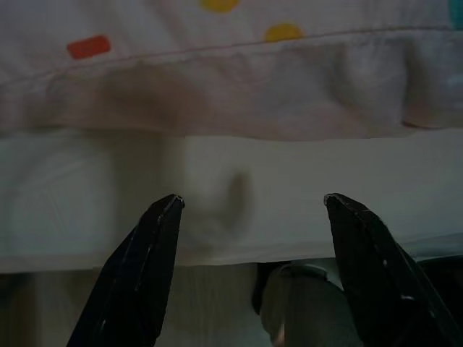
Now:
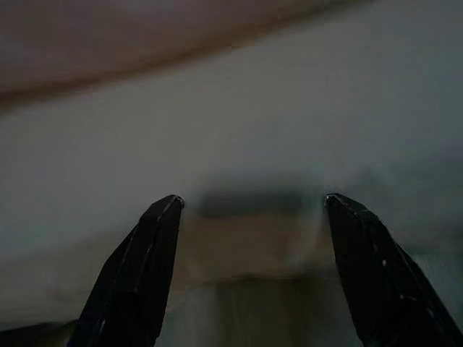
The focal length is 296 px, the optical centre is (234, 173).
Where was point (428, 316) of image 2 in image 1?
on the gripper
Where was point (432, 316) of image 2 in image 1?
on the gripper
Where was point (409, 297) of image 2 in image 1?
on the gripper
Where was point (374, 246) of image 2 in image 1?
on the gripper
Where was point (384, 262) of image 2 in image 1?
on the gripper
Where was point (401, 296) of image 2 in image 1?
on the gripper
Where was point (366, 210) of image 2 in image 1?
on the gripper
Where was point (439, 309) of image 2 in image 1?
on the gripper
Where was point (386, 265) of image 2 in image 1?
on the gripper
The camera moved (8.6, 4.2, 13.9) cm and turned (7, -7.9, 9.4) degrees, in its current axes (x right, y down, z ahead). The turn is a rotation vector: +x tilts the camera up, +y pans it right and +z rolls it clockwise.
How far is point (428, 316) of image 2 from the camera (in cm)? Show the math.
In image 1: it moves with the camera, so can't triangulate
Estimated depth ≈ 6.2 cm
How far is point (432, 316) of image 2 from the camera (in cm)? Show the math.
In image 1: it moves with the camera, so can't triangulate
Estimated depth ≈ 6.1 cm
